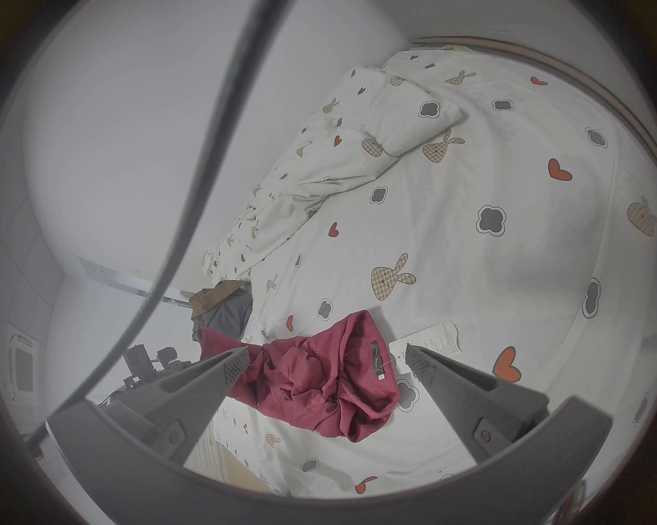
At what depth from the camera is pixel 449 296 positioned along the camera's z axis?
0.696 feet

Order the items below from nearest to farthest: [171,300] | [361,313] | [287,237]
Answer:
[361,313] → [287,237] → [171,300]

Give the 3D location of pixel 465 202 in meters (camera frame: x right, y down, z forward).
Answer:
(0.210, -0.092, 0.220)

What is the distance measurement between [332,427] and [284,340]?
241 mm

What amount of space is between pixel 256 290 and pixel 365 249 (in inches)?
20.61

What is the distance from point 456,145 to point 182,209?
4.790 feet

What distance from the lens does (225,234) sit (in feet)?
3.681

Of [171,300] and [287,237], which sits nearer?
[287,237]

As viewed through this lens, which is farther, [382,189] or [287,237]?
[287,237]

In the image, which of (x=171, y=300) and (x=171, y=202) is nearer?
(x=171, y=202)

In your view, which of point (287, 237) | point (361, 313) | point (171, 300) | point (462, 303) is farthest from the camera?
point (171, 300)

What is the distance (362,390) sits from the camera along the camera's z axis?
0.241 metres

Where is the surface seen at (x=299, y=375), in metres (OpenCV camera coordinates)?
(-0.052, 0.205, 0.288)

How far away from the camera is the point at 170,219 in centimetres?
102.1

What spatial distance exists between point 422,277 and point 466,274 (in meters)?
0.065

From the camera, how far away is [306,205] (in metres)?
0.518

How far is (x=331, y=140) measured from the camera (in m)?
0.492

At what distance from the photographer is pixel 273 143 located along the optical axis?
2.628ft

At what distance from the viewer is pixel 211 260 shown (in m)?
1.186

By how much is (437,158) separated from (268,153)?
2.850 feet

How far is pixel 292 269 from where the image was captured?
0.530 meters

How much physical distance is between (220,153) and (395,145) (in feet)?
3.054

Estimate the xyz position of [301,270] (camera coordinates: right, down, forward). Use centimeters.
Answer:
(-7.5, 2.0, 49.4)
